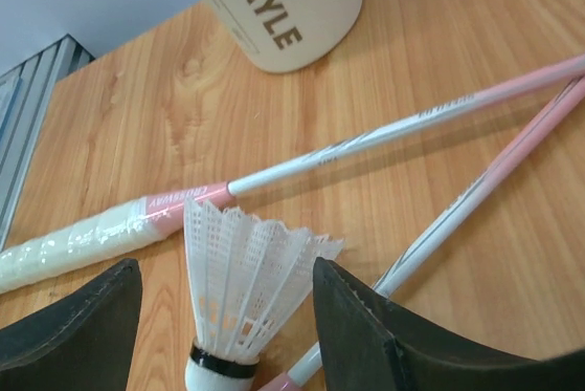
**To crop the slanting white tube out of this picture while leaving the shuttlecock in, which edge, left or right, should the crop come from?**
left

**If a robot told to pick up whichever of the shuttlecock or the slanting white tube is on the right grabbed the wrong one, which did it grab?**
the slanting white tube

